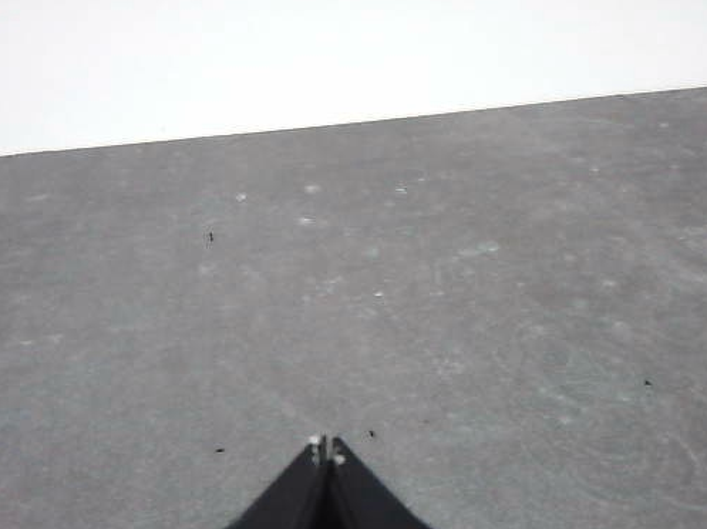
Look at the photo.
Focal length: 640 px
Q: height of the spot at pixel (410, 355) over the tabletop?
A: about 0.0 cm
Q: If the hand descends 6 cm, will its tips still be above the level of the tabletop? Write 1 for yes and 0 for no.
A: 1
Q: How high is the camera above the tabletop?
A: about 21.5 cm
